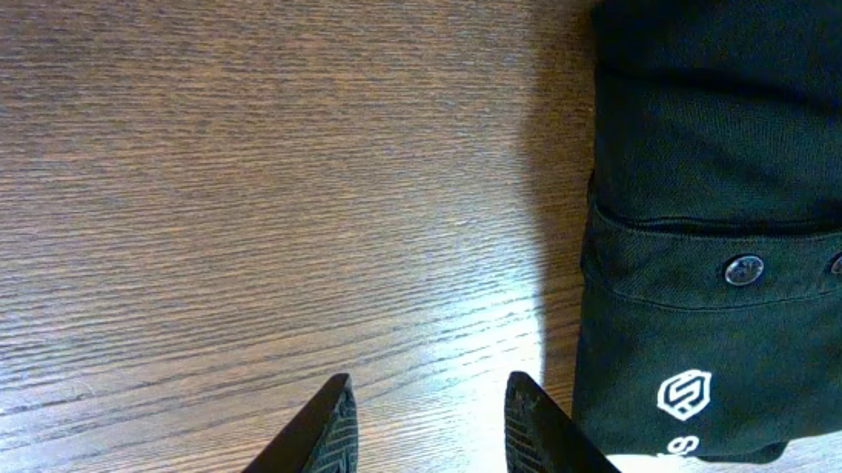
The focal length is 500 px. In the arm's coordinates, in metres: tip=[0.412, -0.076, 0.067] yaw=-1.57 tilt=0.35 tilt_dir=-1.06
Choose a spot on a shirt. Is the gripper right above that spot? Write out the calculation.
Shirt: at (755, 208)
Spot straight below the gripper: (360, 260)
Gap right in the picture ≈ 0.122 m
Gap up in the picture ≈ 0.020 m
Picture right, in the arm's axes = (cos(yaw), sin(yaw)) = (cos(-1.57), sin(-1.57)) = (0.001, -1.000)
Picture up, in the arm's axes = (-sin(yaw), cos(yaw)) = (1.000, 0.001)
Move = gap right × picture right + gap up × picture up = 0.122 × (0.001, -1.000) + 0.020 × (1.000, 0.001) = (0.020, -0.122) m
New position = tip + move = (0.412, -0.076) + (0.020, -0.122) = (0.432, -0.198) m
Distance to move = √(0.020² + (-0.122)²) = 0.124 m
Lined up (within 0.02 m)? 0.124 ≥ 0.02, so no
